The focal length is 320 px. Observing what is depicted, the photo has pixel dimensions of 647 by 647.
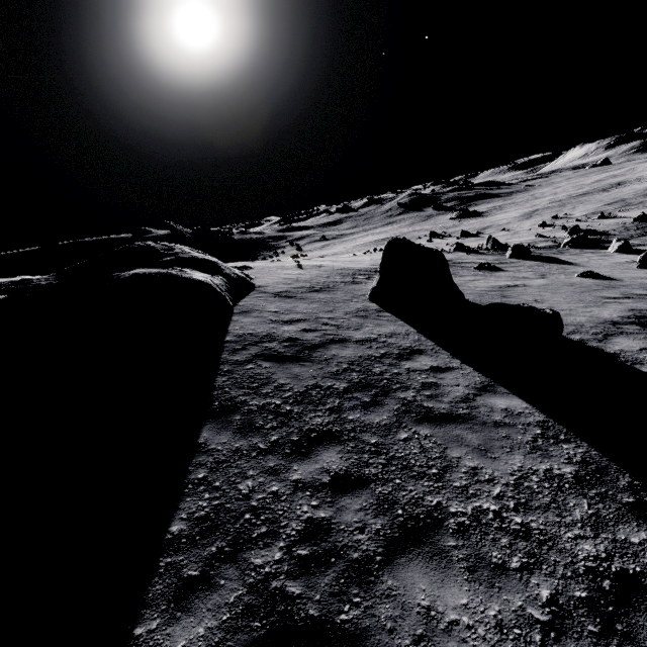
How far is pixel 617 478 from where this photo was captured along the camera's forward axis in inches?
190

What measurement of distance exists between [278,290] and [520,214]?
7173 cm

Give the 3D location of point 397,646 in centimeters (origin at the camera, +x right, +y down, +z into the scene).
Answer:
(74, 322, 322)

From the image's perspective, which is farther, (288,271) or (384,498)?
(288,271)

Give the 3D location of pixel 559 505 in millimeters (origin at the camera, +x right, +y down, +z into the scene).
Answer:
(3264, 2523, 4473)

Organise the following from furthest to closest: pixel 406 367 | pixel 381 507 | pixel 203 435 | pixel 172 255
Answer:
pixel 172 255 → pixel 406 367 → pixel 203 435 → pixel 381 507

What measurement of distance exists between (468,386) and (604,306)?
913cm

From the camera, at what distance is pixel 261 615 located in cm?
353

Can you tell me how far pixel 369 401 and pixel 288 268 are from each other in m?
15.6

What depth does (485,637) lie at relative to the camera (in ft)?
10.6

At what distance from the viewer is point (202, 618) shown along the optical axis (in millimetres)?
3523

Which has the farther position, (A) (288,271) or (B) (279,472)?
(A) (288,271)

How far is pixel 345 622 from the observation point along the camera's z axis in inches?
135

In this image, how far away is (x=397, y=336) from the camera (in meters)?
9.93

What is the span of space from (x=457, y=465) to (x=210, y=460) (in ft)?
13.4

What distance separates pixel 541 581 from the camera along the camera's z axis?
12.0 ft

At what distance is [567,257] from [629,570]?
2795cm

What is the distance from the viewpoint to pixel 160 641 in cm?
336

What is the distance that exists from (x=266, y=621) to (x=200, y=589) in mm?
869

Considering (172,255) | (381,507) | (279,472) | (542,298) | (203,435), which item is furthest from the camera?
(172,255)

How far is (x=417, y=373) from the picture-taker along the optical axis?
782 cm

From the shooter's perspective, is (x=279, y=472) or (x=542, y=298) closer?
(x=279, y=472)

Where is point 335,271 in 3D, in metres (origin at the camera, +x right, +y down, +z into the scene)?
(0.73, -3.29, 20.44)
